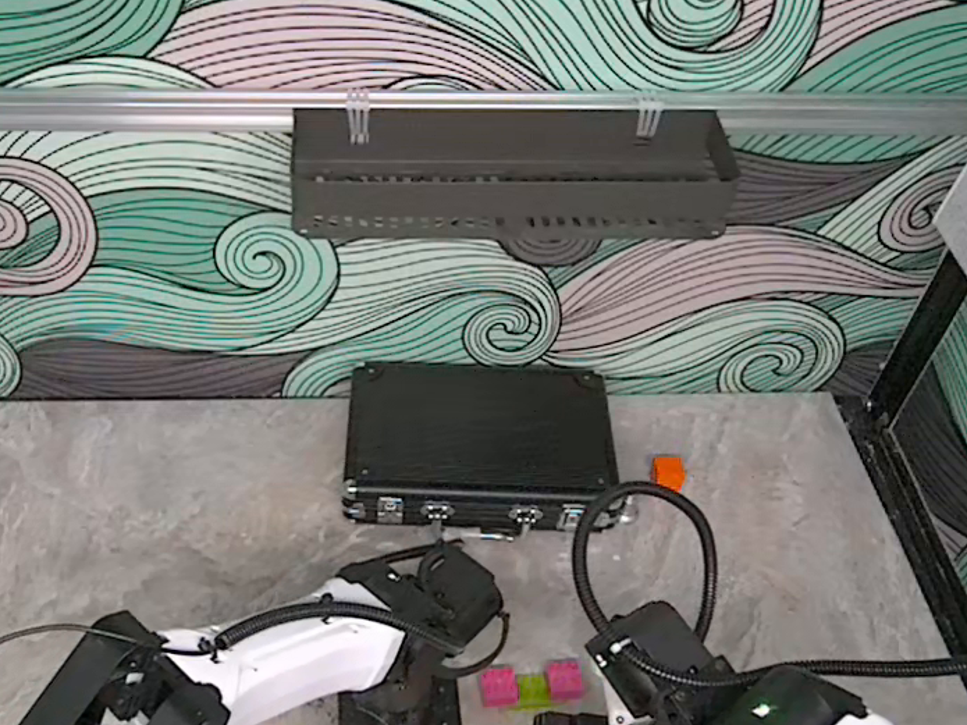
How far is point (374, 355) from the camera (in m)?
1.22
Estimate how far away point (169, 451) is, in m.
1.20
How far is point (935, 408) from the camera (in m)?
1.18
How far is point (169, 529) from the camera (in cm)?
111.8
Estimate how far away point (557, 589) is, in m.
1.07
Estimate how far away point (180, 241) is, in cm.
111.6
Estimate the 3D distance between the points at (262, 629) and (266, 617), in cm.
0.8
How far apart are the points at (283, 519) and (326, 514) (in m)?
0.05
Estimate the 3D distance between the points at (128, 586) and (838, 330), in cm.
88.0
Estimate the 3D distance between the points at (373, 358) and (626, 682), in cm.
64.0
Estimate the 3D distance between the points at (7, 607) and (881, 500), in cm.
97.1
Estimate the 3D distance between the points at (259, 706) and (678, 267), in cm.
79.3
